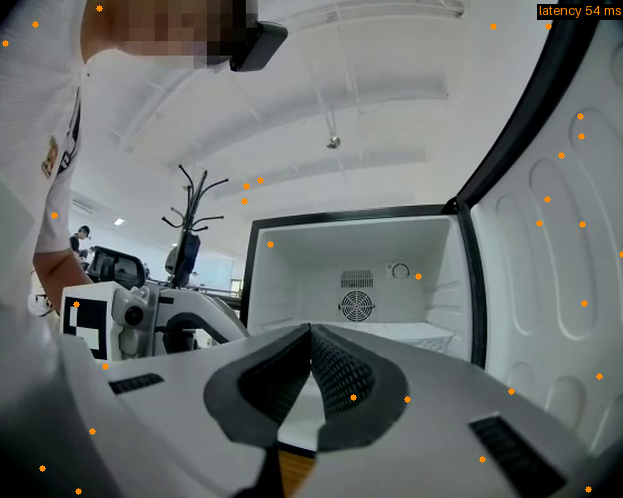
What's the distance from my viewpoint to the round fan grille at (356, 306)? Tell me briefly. 0.47 metres from the camera.
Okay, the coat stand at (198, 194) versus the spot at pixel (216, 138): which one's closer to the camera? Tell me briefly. The coat stand at (198, 194), it seems.
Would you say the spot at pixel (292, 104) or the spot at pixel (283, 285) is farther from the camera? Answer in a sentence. That would be the spot at pixel (292, 104).
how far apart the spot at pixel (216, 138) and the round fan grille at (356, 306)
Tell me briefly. Roughly 3.81 metres.
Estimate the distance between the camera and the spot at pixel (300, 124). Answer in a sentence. The spot at pixel (300, 124) sits about 2.50 metres away.
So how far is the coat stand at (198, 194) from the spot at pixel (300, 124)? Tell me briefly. Close to 2.43 metres.
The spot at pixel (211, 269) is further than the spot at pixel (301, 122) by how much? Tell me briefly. 3.47 metres farther.
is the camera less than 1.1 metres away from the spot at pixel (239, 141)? No.
